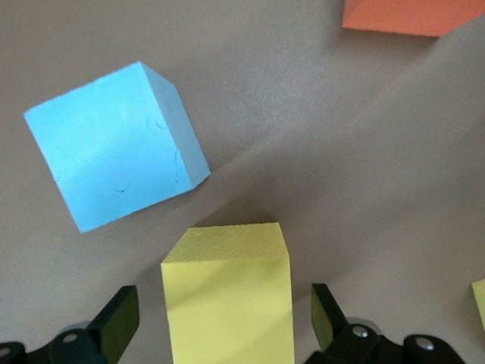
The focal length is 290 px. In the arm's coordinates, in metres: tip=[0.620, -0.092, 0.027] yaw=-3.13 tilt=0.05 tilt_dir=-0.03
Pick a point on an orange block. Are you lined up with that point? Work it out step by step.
Orange block: pixel (409, 15)
Spot straight below the gripper: (225, 290)
Error right in the picture ≈ 0.093 m
Error up in the picture ≈ 0.142 m
Picture right, in the arm's axes = (cos(yaw), sin(yaw)) = (cos(-3.13), sin(-3.13)) = (-1.000, -0.012)
Picture up, in the arm's axes = (-sin(yaw), cos(yaw)) = (0.012, -1.000)
Move = error right × picture right + error up × picture up = 0.093 × (-1.000, -0.012) + 0.142 × (0.012, -1.000) = (-0.091, -0.143) m
Goal = tip + move = (0.620, -0.092) + (-0.091, -0.143) = (0.529, -0.235) m
Distance to move = √((-0.091)² + (-0.143)²) = 0.169 m
Lined up (within 0.02 m)? 0.169 ≥ 0.02, so no
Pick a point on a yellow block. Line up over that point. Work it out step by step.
Yellow block: pixel (227, 288)
Spot straight below the gripper: (225, 290)
Error right in the picture ≈ 0.004 m
Error up in the picture ≈ 0.014 m
Picture right, in the arm's axes = (cos(yaw), sin(yaw)) = (cos(-3.13), sin(-3.13)) = (-1.000, -0.012)
Picture up, in the arm's axes = (-sin(yaw), cos(yaw)) = (0.012, -1.000)
Move = error right × picture right + error up × picture up = 0.004 × (-1.000, -0.012) + 0.014 × (0.012, -1.000) = (-0.004, -0.014) m
Goal = tip + move = (0.620, -0.092) + (-0.004, -0.014) = (0.616, -0.106) m
Distance to move = √((-0.004)² + (-0.014)²) = 0.015 m
Lined up before moving (within 0.02 m)? 0.015 < 0.02, so yes
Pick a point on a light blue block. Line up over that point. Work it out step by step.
Light blue block: pixel (114, 145)
Spot straight below the gripper: (225, 290)
Error right in the picture ≈ -0.046 m
Error up in the picture ≈ 0.081 m
Picture right, in the arm's axes = (cos(yaw), sin(yaw)) = (cos(-3.13), sin(-3.13)) = (-1.000, -0.012)
Picture up, in the arm's axes = (-sin(yaw), cos(yaw)) = (0.012, -1.000)
Move = error right × picture right + error up × picture up = -0.046 × (-1.000, -0.012) + 0.081 × (0.012, -1.000) = (0.047, -0.080) m
Goal = tip + move = (0.620, -0.092) + (0.047, -0.080) = (0.667, -0.172) m
Distance to move = √(0.047² + (-0.080)²) = 0.093 m
Lined up before moving (within 0.02 m)? 0.093 ≥ 0.02, so no
